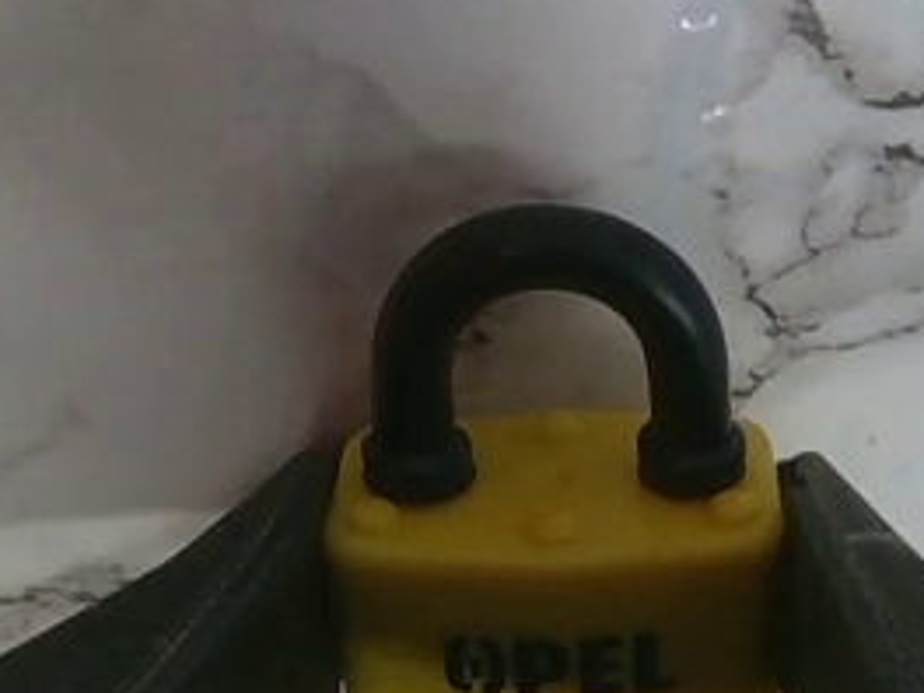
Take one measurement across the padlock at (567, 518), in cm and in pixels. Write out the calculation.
Real size ≈ 4.2 cm
Opposite edges: (330, 528), (777, 511)
Size in pixels = √((777 - 330)² + (528 - 511)²) = 447 px
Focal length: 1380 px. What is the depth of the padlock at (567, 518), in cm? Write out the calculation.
Distance = focal length × real size / size in pixels = 1380 × 4.2 / 447 = 13.0 cm
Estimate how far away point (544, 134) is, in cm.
13.2
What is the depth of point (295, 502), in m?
0.124
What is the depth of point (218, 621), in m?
0.095
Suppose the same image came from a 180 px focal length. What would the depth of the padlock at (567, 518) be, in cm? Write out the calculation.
Distance = focal length × real size / size in pixels = 180 × 4.2 / 447 = 1.7 cm
